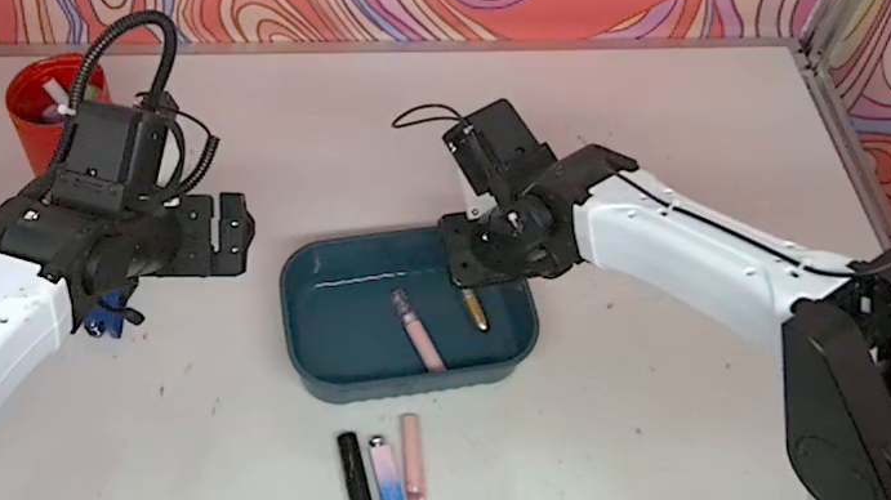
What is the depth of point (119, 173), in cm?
63.2
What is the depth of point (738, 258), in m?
0.562
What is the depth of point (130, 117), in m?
0.631
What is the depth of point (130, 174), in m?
0.648
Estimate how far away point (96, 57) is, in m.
0.637
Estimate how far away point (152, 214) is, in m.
0.713
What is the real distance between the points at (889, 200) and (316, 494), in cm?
77.9
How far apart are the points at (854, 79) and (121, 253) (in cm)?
101.3
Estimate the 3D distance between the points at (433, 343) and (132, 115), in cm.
45.3
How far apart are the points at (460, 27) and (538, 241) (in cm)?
61.3
